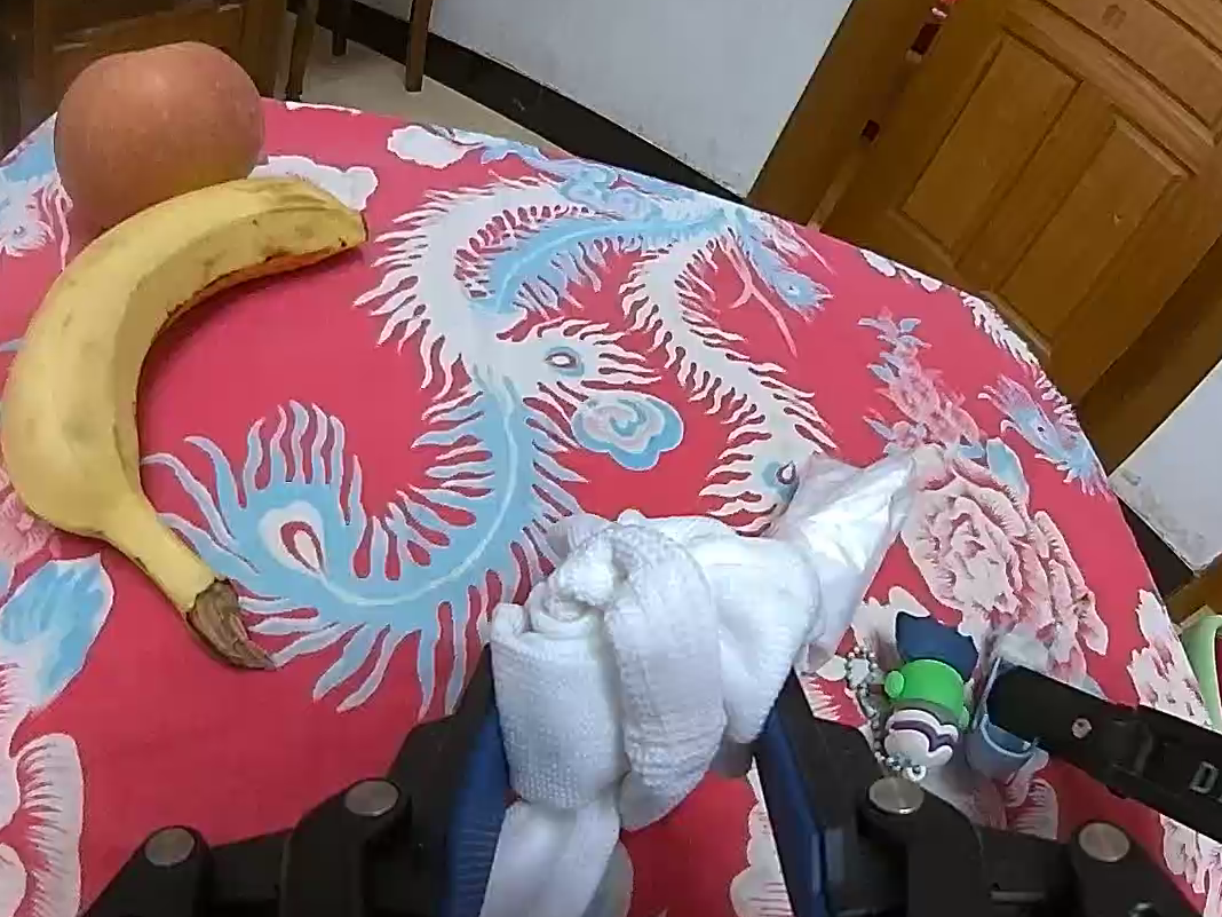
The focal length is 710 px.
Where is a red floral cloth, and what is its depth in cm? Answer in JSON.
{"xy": [373, 452], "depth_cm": 17.7}
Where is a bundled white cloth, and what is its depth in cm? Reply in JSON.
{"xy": [640, 669], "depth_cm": 9.4}
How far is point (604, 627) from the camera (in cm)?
9.8
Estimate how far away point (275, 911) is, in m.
0.06
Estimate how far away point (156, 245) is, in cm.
14.9
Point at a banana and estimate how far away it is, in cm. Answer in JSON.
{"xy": [68, 405], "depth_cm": 11.7}
